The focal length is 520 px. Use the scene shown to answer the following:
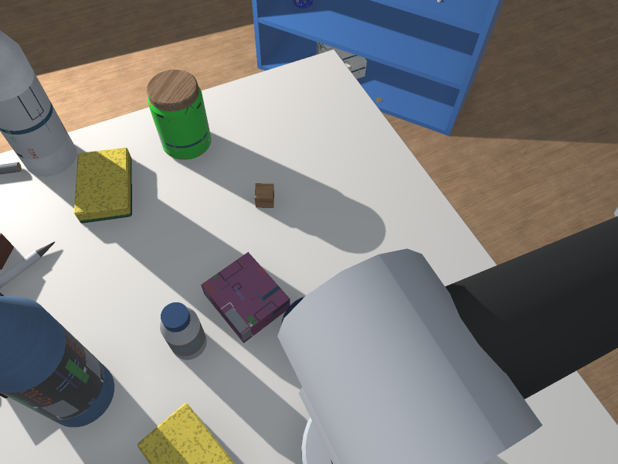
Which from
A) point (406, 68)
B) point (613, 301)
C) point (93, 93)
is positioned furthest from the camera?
point (93, 93)

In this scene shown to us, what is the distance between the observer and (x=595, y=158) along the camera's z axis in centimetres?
168.7

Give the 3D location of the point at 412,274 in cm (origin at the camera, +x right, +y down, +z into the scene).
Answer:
(5.7, 2.4, 28.4)

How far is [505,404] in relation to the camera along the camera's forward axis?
24.9 centimetres

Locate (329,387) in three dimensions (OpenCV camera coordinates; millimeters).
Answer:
(11, 81, 268)

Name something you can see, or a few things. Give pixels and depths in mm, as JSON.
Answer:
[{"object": "box", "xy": [246, 296], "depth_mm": 637}, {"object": "bottle", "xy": [182, 331], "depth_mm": 567}, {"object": "jar", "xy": [179, 114], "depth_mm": 702}, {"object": "block", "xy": [264, 195], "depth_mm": 723}]

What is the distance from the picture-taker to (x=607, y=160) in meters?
1.68

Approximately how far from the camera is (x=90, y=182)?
730 mm

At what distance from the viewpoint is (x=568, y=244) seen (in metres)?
0.34

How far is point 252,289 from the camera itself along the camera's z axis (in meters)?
0.64

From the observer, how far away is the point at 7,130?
682 mm

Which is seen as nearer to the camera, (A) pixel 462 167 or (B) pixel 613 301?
(B) pixel 613 301

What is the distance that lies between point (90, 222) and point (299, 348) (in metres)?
0.54

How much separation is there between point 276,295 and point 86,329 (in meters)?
0.24

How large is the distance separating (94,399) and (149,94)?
0.39m

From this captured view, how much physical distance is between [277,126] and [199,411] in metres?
0.45

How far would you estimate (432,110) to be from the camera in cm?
176.3

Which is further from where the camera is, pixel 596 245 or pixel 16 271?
pixel 16 271
